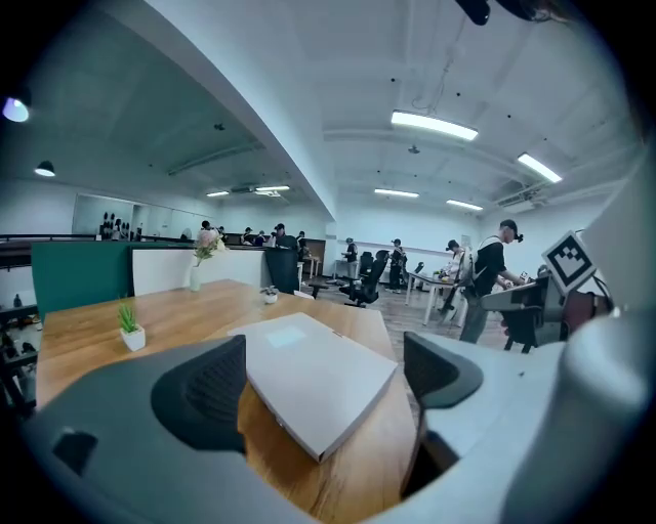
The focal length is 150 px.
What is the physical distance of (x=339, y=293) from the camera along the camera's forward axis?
12.524ft

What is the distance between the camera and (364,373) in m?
0.24

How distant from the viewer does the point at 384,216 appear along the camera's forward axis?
516.6 cm

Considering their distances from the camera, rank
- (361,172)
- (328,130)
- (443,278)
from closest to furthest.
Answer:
1. (443,278)
2. (328,130)
3. (361,172)

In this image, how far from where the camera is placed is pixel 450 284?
2.05 meters

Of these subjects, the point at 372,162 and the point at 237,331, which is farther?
the point at 372,162

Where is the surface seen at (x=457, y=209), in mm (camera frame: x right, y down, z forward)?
(4786, -1896, 4507)

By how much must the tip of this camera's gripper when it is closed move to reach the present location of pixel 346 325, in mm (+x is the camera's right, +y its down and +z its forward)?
(70, 200, 460)

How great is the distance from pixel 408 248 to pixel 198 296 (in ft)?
18.66

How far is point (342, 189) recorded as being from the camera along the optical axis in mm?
5199

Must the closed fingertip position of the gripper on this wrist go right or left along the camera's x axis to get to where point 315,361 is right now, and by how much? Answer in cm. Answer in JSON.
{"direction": "left", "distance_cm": 3.1}

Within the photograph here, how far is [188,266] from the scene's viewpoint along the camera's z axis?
65.8 centimetres

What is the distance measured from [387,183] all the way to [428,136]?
228.8 cm

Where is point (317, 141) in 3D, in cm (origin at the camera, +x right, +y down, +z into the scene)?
(-18.2, -224.7, 247.7)

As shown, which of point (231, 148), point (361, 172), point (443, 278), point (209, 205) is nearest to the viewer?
point (443, 278)

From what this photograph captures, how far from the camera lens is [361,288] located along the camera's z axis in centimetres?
247.5

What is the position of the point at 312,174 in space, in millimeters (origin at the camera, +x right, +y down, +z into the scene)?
(-262, -1534, 2517)

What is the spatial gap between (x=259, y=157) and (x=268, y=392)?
4.78m

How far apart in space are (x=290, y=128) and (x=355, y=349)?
226.4 centimetres

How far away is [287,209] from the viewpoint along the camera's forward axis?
5696 mm

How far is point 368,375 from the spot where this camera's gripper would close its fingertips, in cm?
21.3

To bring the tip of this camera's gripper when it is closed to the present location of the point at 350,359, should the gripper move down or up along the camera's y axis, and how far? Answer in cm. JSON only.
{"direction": "down", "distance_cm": 14.9}

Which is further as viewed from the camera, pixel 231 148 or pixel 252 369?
pixel 231 148

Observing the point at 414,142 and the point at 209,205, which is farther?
the point at 209,205

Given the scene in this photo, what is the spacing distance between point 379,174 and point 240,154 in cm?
390.1

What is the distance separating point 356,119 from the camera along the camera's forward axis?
226.2 centimetres

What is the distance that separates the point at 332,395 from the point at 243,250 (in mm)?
1176
